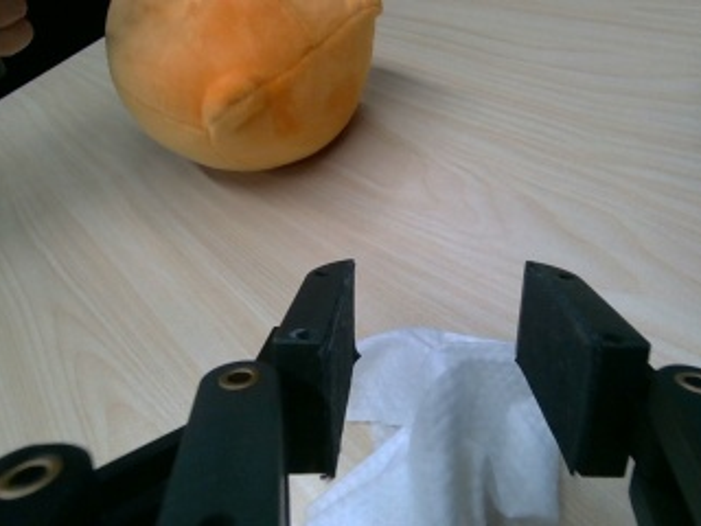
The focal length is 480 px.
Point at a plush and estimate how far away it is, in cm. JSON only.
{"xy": [246, 84], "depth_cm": 20.4}
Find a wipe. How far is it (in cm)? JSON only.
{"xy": [443, 437], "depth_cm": 12.7}
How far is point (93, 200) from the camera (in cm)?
30.8
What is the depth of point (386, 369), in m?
0.17
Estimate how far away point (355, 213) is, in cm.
23.6
